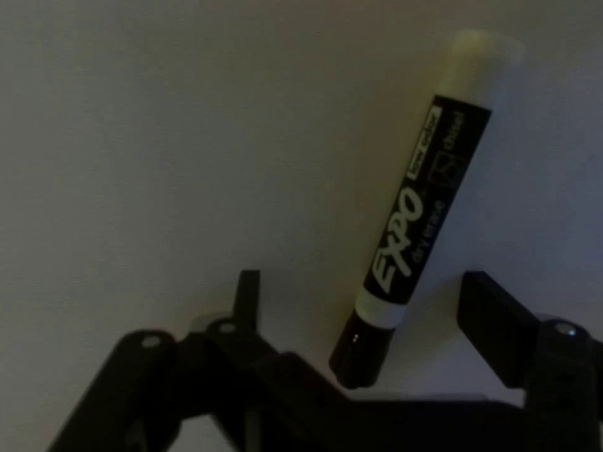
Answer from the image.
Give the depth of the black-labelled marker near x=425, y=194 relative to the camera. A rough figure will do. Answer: I'd estimate 14cm.
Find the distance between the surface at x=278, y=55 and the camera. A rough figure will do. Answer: Close to 14cm.
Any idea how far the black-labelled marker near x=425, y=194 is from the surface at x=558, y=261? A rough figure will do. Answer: Close to 6cm.
